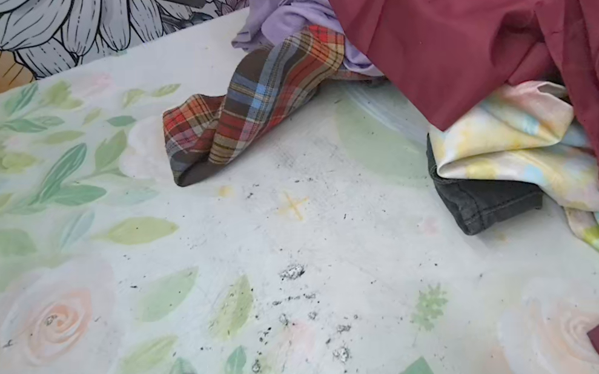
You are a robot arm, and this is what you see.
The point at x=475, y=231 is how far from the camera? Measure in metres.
0.274 metres.
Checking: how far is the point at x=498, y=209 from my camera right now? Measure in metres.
0.276 metres.
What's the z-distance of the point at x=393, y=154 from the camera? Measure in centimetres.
37.5 centimetres.
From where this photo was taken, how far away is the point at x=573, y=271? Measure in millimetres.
276 millimetres.
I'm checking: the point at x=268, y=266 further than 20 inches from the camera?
No.
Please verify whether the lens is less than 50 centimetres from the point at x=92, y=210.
Yes.
